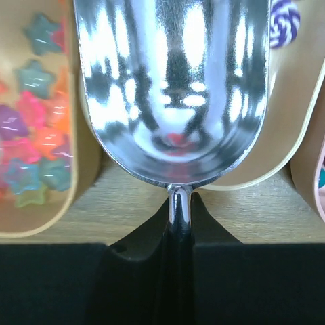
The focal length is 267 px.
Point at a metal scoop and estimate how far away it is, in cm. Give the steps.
Pixel: (173, 81)
Opposite edges: (90, 117), (263, 117)
Span in the image = 263 - 90 = 173 px
True span ~ 6.6 cm
Distance from the camera = focal length * true span / span in the image = 267 * 6.6 / 173 = 10.2 cm
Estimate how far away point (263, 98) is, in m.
0.10
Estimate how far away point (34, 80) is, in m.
0.15
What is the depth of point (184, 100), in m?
0.10
